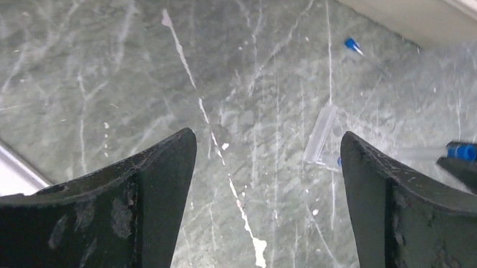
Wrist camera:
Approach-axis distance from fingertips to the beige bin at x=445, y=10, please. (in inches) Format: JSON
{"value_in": 8.8}
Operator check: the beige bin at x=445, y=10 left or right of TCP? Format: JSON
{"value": "right"}
